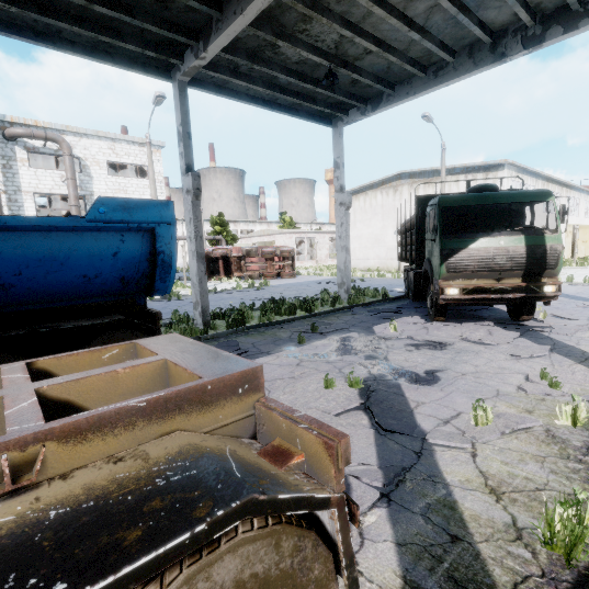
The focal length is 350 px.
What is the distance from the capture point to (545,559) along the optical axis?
2485mm

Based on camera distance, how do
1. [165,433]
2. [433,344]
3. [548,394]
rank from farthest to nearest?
[433,344] > [548,394] > [165,433]

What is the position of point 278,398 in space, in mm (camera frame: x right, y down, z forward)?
(-256, 1699, 5673)

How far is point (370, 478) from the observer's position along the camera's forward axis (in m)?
3.46

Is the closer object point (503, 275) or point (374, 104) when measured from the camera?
point (503, 275)

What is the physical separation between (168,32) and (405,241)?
33.1 ft

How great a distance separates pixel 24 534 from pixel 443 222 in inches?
482

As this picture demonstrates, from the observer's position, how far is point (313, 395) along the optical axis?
18.4ft

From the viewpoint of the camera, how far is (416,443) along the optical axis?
162 inches

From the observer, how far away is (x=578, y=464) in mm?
3535

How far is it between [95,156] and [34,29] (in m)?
18.5

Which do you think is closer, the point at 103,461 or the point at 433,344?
the point at 103,461

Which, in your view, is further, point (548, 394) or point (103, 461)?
point (548, 394)

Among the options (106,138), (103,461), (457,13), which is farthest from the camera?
(106,138)

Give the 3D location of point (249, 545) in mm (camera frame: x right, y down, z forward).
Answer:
(-174, 988, 1362)

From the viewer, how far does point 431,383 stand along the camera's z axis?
593 centimetres

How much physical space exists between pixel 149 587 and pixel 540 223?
1497 inches

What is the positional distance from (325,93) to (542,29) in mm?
6458

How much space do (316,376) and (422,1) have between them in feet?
31.9

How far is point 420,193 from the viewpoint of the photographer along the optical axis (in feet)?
98.9

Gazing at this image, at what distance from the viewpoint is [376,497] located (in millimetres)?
3244

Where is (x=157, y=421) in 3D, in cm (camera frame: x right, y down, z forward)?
(-68, 64, 176)

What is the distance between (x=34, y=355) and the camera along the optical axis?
546 centimetres
